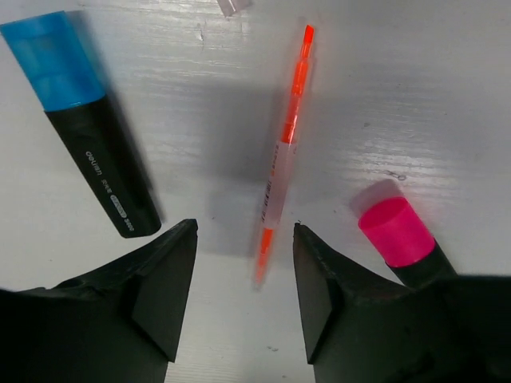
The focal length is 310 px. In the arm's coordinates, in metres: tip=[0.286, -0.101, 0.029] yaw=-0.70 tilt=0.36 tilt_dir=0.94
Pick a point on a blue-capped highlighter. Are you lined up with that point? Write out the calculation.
Blue-capped highlighter: pixel (45, 45)
Going straight down, the gripper lands at: (245, 208)
Offset right in the picture ≈ -0.072 m
Offset up in the picture ≈ 0.079 m
Picture right, in the arm's axes = (cos(yaw), sin(yaw)) = (cos(-0.70), sin(-0.70)) = (0.765, -0.644)
Picture up, in the arm's axes = (-sin(yaw), cos(yaw)) = (0.644, 0.765)
Move = offset right × picture right + offset up × picture up = -0.072 × (0.765, -0.644) + 0.079 × (0.644, 0.765) = (-0.004, 0.107) m
Goal = tip + move = (0.286, -0.101) + (-0.004, 0.107) = (0.282, 0.006) m
Length of the move = √((-0.004)² + 0.107²) = 0.107 m
Lined up (within 0.02 m)? 0.107 ≥ 0.02, so no
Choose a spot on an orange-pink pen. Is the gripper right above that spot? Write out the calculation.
Orange-pink pen: pixel (284, 152)
Going straight down, the gripper lands at: (245, 208)
Offset right in the picture ≈ 0.019 m
Offset up in the picture ≈ 0.033 m
Picture right, in the arm's axes = (cos(yaw), sin(yaw)) = (cos(-0.70), sin(-0.70)) = (0.765, -0.644)
Picture up, in the arm's axes = (-sin(yaw), cos(yaw)) = (0.644, 0.765)
Move = offset right × picture right + offset up × picture up = 0.019 × (0.765, -0.644) + 0.033 × (0.644, 0.765) = (0.036, 0.013) m
Goal = tip + move = (0.286, -0.101) + (0.036, 0.013) = (0.322, -0.088) m
Length of the move = √(0.036² + 0.013²) = 0.038 m
Lined up (within 0.02 m)? 0.038 ≥ 0.02, so no
